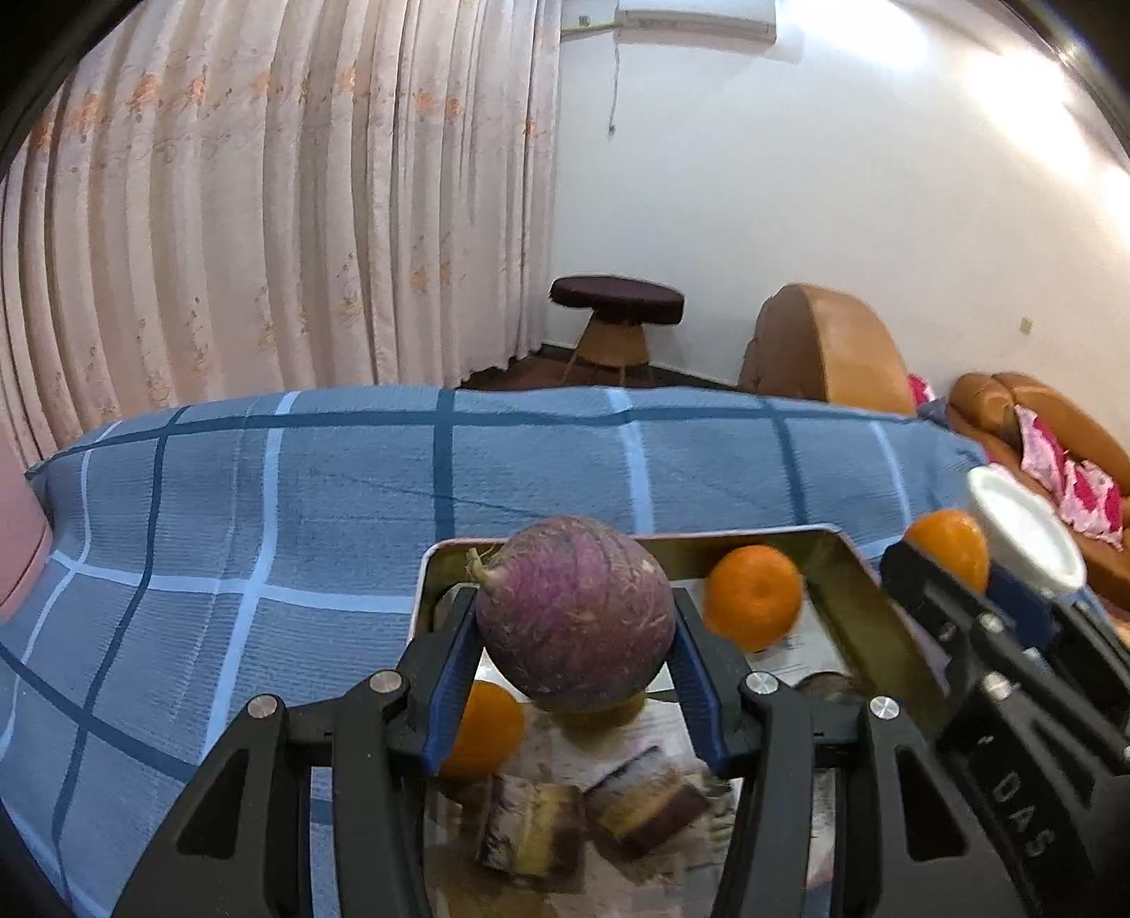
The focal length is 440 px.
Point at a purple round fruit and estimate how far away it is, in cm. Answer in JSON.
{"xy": [574, 610], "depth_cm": 8.4}
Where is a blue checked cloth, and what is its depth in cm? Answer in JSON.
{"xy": [237, 549], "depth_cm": 19.1}
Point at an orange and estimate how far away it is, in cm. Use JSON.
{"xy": [755, 591], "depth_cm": 16.8}
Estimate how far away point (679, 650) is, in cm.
9.5
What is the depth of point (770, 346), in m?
1.452
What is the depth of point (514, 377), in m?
2.149
